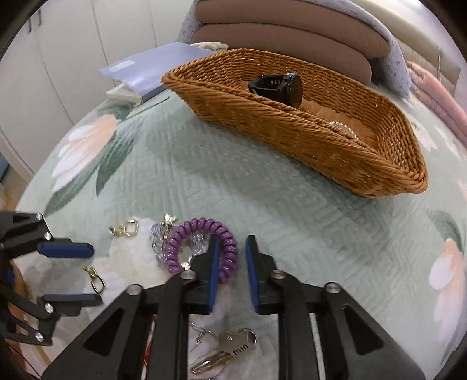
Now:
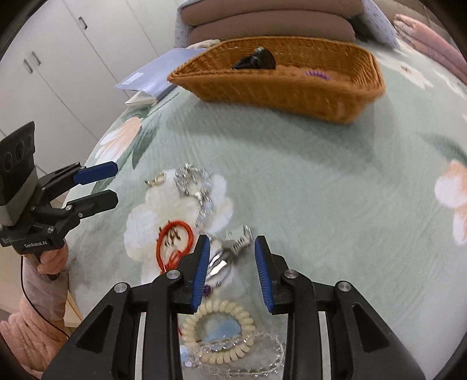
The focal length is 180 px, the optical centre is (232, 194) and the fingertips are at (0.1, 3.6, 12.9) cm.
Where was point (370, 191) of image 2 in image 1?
[381, 284]
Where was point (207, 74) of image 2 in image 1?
[218, 89]
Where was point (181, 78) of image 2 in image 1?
[181, 84]
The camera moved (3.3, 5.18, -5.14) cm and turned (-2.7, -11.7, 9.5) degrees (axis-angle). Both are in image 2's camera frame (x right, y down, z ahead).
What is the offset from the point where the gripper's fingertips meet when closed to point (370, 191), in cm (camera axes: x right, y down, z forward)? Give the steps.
In image 1: (381, 284)
Lens distortion: too large to triangulate
Depth ≈ 12.3 cm
Right of the camera ≈ 12.1 cm
Down from the camera ≈ -0.3 cm
From the fingertips = (right, down, depth) - fingertips = (12.1, -0.3, 12.3) - (0.1, 3.6, 12.9) = (12.0, -3.9, -0.6) cm
If I closed now, would that point be between the fingertips? no
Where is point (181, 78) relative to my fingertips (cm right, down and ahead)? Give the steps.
In image 1: (181, 84)
Lens distortion: too large to triangulate
Depth ≈ 19.6 cm
Right of the camera ≈ -6.9 cm
Down from the camera ≈ -15.6 cm
From the fingertips = (right, down, depth) - fingertips = (-6.9, -15.6, 19.6) - (0.1, 3.6, 12.9) = (-7.0, -19.2, 6.7) cm
If I closed now, would that point be between the fingertips? no
